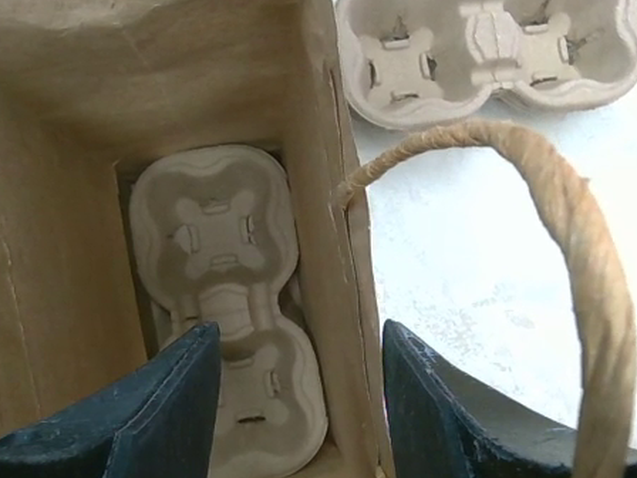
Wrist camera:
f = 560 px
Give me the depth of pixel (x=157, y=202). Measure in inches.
about 14.7 inches

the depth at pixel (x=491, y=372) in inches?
about 16.5 inches

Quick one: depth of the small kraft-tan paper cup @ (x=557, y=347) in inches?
not found

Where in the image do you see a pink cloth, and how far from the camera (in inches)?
not visible

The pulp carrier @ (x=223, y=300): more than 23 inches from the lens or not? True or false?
false

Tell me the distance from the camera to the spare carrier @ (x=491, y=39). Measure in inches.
about 15.0 inches

